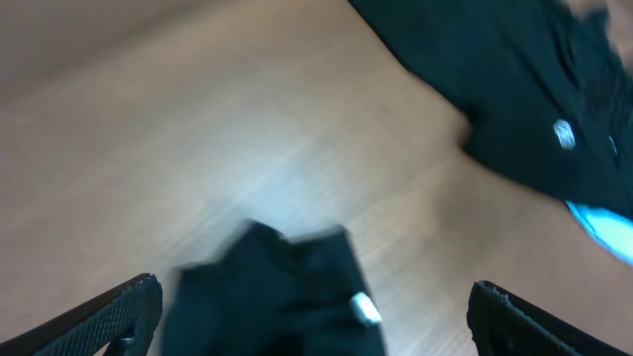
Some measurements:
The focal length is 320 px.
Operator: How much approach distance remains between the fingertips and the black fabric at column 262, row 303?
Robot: 17.7 centimeters.
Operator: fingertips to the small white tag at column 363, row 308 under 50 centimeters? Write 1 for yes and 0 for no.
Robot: 1
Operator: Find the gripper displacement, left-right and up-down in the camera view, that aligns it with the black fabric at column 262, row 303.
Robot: 5.8 centimeters left; 19.7 centimeters down.
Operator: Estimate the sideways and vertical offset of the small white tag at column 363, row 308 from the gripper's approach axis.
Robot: 5.0 centimeters right; 20.8 centimeters down.
